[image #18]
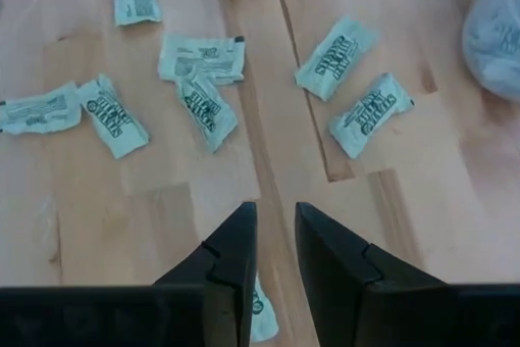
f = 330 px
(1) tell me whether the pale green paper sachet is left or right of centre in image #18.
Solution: left
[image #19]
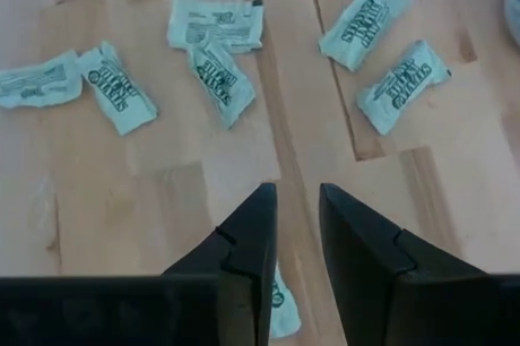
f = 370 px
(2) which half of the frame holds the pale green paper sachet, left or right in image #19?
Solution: left
